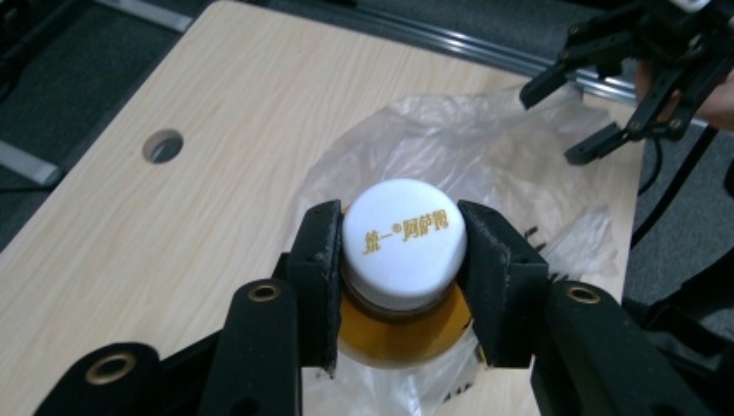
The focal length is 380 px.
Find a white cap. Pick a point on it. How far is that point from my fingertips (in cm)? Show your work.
Where the fingertips would meet: pixel (401, 229), depth ≈ 11.2 cm
White cap: pixel (404, 243), depth ≈ 9.0 cm
Forward = object depth - fingertip depth = 9.0 - 11.2 = -2.2 cm
Right of the fingertips ≈ -0.1 cm
Down from the fingertips ≈ 0.2 cm
Total distance = √(forward² + right² + down²) = √((-2.2)² + (-0.1)² + 0.2²) = 2.2 cm
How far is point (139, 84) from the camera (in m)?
1.38
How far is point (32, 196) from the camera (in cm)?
120.2
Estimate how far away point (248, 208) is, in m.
0.40
